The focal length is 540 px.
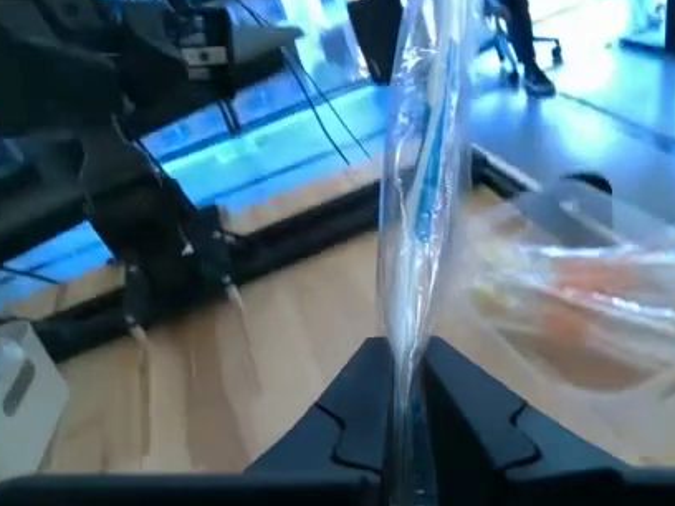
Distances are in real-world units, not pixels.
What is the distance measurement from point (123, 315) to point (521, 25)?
2796 mm

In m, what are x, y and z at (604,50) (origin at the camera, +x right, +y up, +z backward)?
(1.552, 1.176, -3.057)

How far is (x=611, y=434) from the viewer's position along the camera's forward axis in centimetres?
28.9

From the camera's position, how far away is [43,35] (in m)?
0.251

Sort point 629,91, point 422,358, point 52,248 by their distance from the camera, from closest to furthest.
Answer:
1. point 422,358
2. point 52,248
3. point 629,91

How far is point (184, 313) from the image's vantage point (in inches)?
22.93

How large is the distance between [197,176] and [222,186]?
0.310 m

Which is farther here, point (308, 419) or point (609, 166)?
point (609, 166)

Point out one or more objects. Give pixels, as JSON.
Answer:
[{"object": "wrapped blue toothbrush", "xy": [422, 149]}]

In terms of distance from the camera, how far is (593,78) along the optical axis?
281.4 centimetres

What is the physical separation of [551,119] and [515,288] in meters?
2.468

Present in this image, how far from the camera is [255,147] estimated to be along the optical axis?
3.324 meters

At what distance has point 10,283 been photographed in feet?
2.550

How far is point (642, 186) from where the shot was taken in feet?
6.323

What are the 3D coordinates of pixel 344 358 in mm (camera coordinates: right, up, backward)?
(7, -90, -455)

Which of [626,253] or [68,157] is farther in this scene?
[68,157]

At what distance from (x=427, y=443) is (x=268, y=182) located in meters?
2.811

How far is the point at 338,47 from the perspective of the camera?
349.8 centimetres
